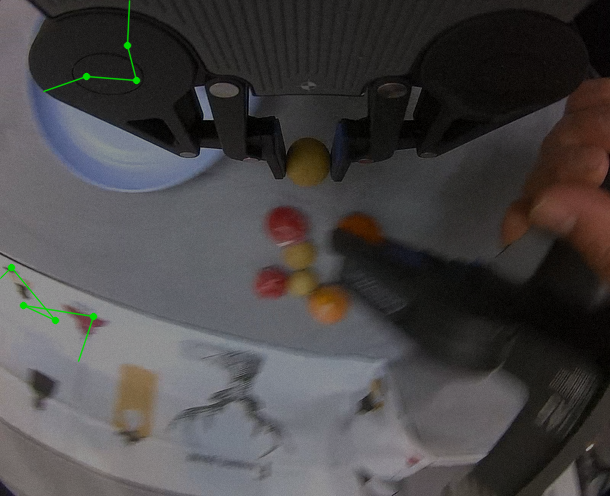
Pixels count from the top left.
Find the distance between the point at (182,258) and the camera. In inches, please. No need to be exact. Around 11in.
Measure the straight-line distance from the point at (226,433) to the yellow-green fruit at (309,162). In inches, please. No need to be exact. Around 17in.
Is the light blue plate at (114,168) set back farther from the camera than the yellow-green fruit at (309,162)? Yes.
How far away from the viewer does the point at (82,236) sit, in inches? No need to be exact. Around 9in.
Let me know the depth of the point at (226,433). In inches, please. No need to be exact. Around 14in.
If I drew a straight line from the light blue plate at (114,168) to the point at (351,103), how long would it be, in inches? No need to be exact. Around 8in.
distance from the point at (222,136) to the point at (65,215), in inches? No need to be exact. Around 11in.
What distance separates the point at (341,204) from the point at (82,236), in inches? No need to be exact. Around 11in.
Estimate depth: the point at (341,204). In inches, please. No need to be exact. Around 9in.
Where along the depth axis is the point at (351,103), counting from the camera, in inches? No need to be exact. Around 7in.
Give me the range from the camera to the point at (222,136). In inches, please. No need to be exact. Around 3in.
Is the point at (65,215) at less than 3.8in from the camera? No.
